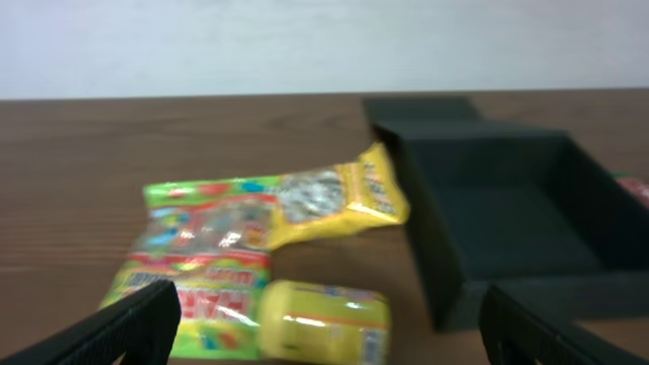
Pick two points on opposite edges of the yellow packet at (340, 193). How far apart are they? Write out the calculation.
Actual size: about 13.1 cm
Endpoints: (279, 206), (395, 182)
Size in the image = sqrt((395 - 279)^2 + (206 - 182)^2) = 118 px
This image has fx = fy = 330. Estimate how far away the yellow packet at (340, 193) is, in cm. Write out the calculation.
Distance = focal length * actual size / size in the image = 330 * 13.1 / 118 = 36.6 cm
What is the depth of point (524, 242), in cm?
35.6
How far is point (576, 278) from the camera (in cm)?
24.1
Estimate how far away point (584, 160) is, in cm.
35.4
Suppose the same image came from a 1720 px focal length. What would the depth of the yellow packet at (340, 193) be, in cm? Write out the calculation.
Distance = focal length * actual size / size in the image = 1720 * 13.1 / 118 = 190.9 cm
